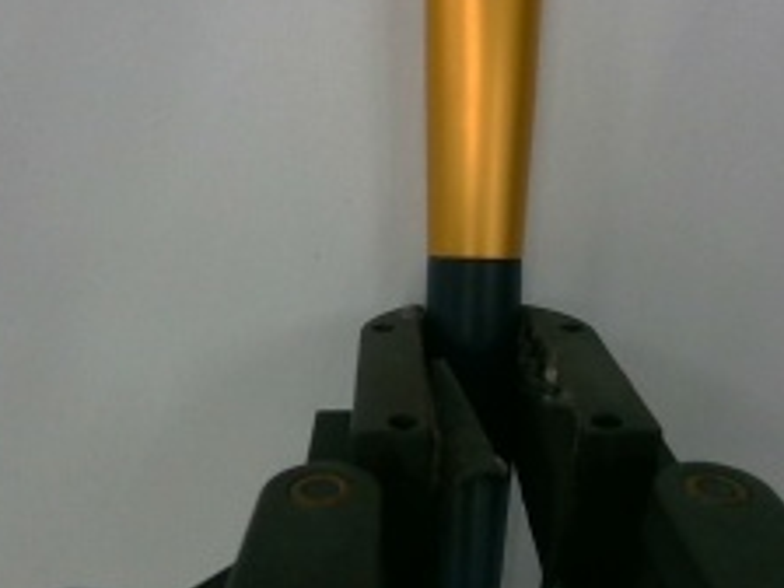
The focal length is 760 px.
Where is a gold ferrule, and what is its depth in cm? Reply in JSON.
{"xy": [474, 117], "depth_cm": 8.6}
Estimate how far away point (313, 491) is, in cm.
6.7
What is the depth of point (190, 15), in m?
0.111
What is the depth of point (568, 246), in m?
0.115
